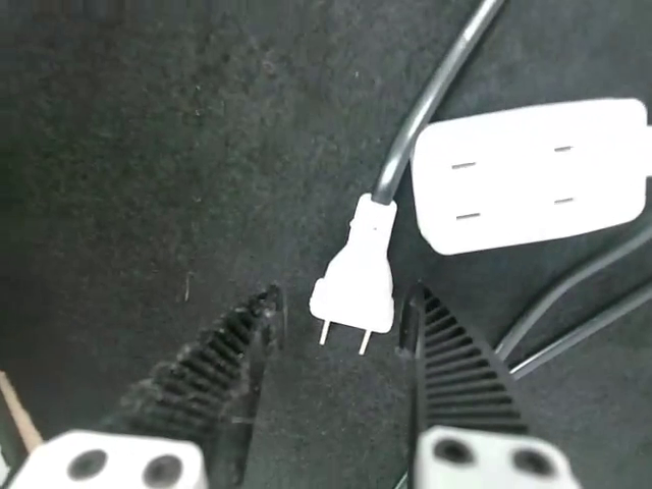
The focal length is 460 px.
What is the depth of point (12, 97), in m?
0.112
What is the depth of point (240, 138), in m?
0.116
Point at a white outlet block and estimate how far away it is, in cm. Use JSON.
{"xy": [530, 173], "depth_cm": 10.0}
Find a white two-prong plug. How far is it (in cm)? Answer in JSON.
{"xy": [356, 280], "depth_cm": 12.5}
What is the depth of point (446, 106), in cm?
11.2
